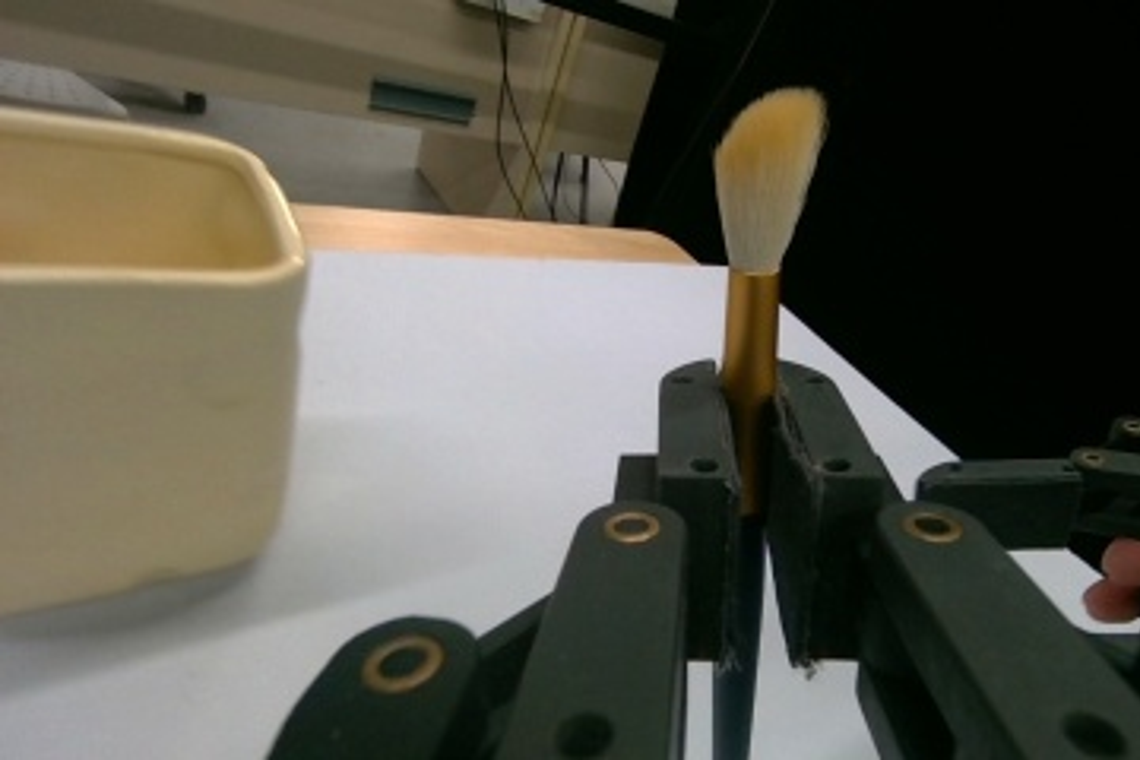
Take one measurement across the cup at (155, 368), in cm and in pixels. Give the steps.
Physical size ≈ 12.8 cm
Endpoints: (155, 128), (155, 581)
Size in pixels = 581 − 128 = 453 px
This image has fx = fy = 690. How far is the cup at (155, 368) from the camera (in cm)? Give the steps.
Distance from the camera = focal length × physical size / size in pixels = 690 × 12.8 / 453 = 19.5 cm
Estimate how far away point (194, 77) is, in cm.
113.0
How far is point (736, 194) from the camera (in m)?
0.09
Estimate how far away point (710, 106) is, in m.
1.34
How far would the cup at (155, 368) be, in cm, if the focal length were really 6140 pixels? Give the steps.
Distance from the camera = focal length × physical size / size in pixels = 6140 × 12.8 / 453 = 173.5 cm
